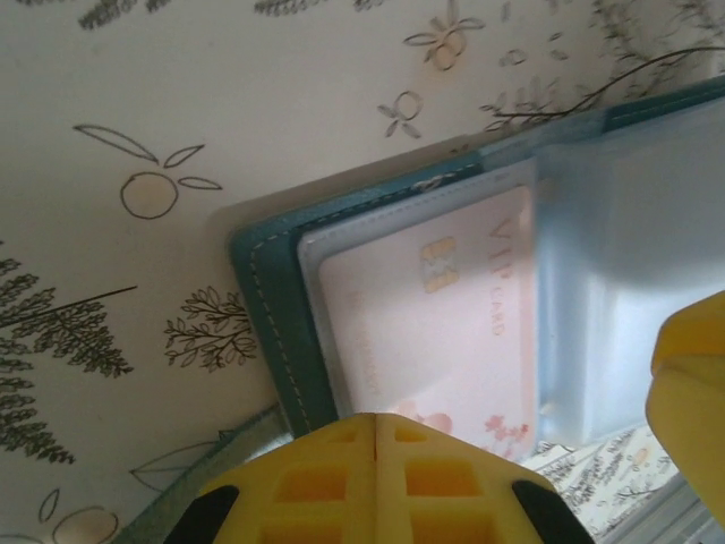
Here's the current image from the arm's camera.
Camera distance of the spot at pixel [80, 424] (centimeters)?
7.9 cm
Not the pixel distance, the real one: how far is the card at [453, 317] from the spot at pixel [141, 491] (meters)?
0.075 m
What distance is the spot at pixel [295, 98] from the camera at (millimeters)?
79 mm
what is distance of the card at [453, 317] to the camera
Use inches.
4.0 in
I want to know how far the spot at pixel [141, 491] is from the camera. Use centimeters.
8.8 cm
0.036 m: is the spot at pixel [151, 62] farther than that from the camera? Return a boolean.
true
